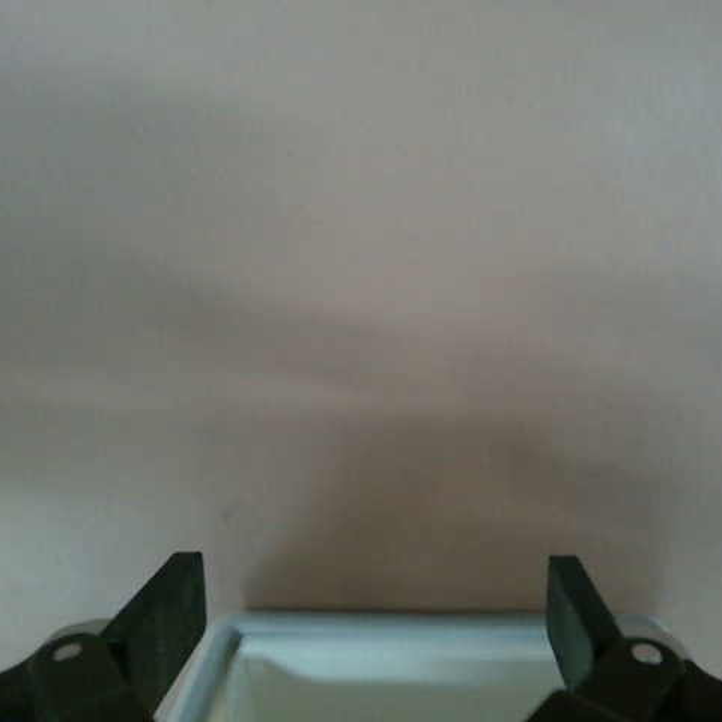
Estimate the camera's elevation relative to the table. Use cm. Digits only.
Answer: 29
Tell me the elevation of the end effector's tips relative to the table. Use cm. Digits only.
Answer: 16
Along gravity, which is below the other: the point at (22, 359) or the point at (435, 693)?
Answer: point at (22, 359)
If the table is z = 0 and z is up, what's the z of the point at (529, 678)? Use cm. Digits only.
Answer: 2
